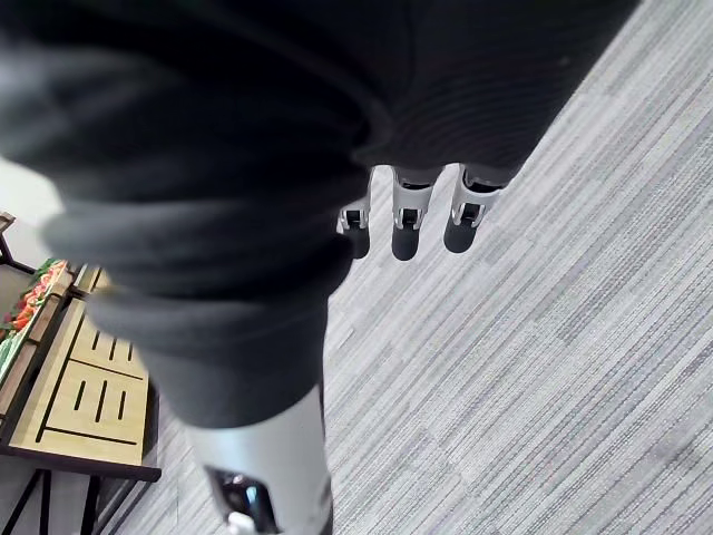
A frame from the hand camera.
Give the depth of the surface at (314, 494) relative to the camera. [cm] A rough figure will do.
9
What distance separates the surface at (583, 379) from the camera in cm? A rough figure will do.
53
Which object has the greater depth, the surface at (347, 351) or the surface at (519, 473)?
surface at (347, 351)
